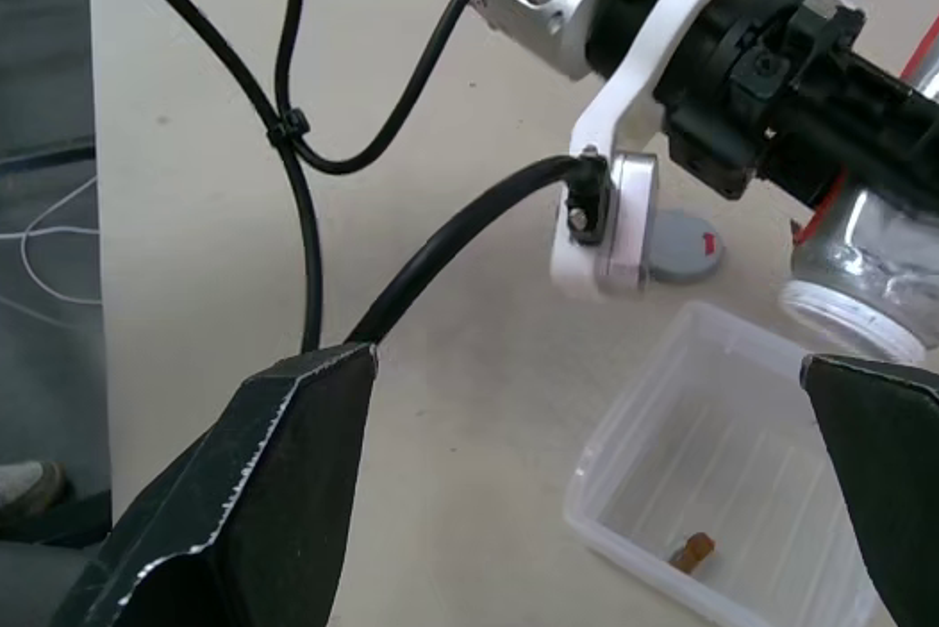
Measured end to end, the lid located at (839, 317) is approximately 4.2 centimetres.
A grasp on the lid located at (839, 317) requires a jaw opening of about 1.3 centimetres.
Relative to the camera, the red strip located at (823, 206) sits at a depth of 20.6 centimetres.
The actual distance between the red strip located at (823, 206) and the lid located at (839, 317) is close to 3.4 centimetres.
